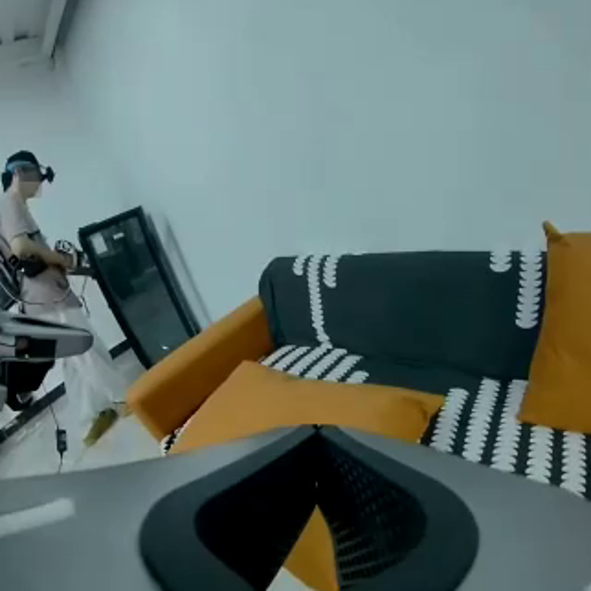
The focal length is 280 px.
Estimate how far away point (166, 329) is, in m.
1.536
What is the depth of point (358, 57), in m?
0.554
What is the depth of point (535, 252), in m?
0.526
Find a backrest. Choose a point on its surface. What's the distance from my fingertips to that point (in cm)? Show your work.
Where the fingertips would meet: pixel (308, 435), depth ≈ 10.7 cm
Backrest: pixel (465, 311), depth ≈ 62.4 cm
Forward = object depth − fingertip depth = 62.4 − 10.7 = 51.7 cm
Right of the fingertips ≈ 34.2 cm
Down from the fingertips ≈ -3.8 cm
Total distance = √(forward² + right² + down²) = √(51.7² + 34.2² + (-3.8)²) = 62.1 cm
